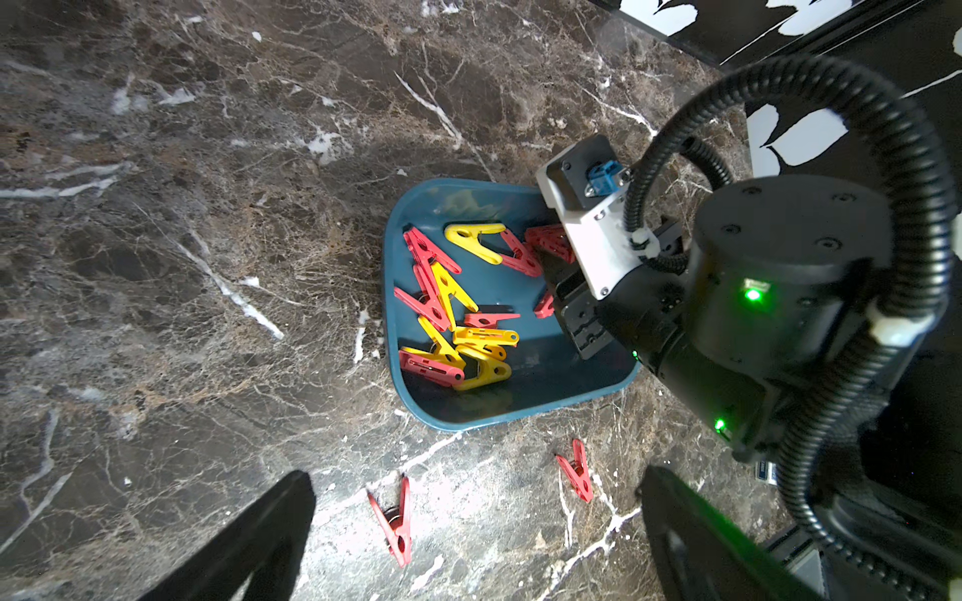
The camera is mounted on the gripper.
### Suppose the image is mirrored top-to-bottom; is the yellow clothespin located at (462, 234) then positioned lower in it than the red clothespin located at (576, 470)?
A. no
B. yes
B.

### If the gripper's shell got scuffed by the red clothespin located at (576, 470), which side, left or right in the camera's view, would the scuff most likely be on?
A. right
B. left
A.

